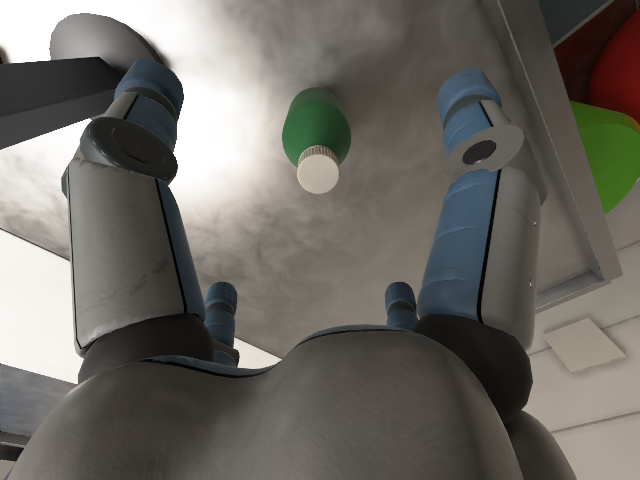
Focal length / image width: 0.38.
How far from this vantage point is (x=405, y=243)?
1.534ft

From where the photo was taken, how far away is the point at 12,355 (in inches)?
25.72

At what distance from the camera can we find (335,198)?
40.8 cm

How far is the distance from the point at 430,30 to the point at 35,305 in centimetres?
84.3

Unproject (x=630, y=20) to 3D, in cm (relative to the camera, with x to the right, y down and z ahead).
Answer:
(113.4, -80.2, 94.3)

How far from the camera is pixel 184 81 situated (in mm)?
306

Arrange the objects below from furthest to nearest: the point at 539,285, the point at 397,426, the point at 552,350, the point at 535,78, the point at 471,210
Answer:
1. the point at 552,350
2. the point at 539,285
3. the point at 535,78
4. the point at 471,210
5. the point at 397,426

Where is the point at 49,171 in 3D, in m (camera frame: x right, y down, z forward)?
(-0.387, -0.098, 0.369)

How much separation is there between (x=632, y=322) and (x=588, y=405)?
40.6cm

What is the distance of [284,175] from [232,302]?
247 mm

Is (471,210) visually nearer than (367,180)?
Yes

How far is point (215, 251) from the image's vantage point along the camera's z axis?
1.533ft

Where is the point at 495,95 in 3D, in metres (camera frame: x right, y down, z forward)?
(0.065, -0.054, 0.096)

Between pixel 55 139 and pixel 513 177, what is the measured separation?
501mm

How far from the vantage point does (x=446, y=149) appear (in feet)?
0.30

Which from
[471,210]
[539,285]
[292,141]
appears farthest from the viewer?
[539,285]

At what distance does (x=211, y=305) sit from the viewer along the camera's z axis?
0.17 m

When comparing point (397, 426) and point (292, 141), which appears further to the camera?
point (292, 141)

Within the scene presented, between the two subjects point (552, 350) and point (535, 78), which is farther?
point (552, 350)

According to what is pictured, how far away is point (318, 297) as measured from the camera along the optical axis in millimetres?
553

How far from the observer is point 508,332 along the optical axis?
0.160 ft

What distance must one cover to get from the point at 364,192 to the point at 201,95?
253 millimetres

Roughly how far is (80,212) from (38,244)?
0.59 metres
